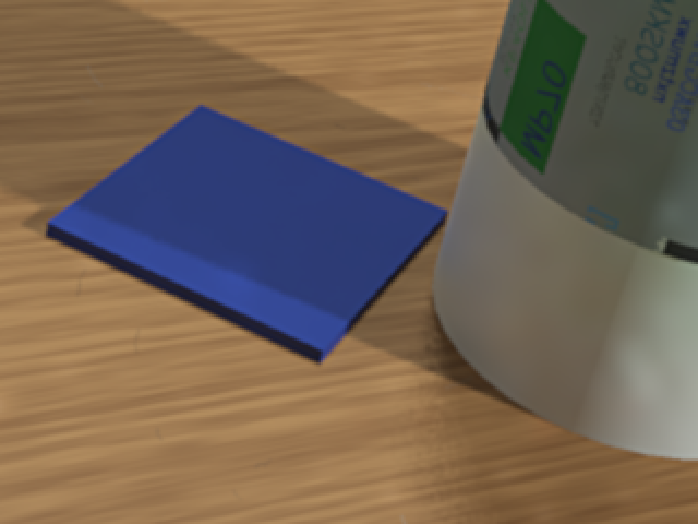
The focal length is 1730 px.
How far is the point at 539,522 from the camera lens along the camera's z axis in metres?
0.282

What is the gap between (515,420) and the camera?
0.302 metres

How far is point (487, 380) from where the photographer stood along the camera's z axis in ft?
1.015

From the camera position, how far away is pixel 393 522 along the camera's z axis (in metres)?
0.274
